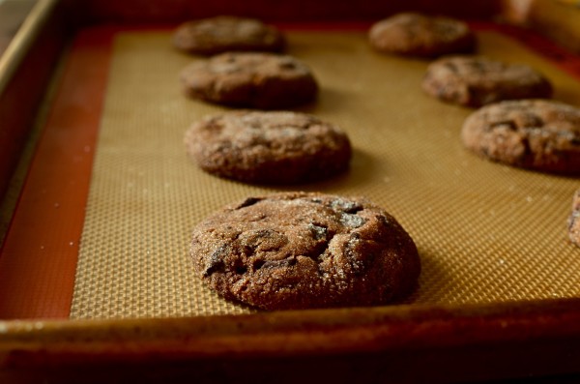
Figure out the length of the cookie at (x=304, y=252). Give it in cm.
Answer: 7.3
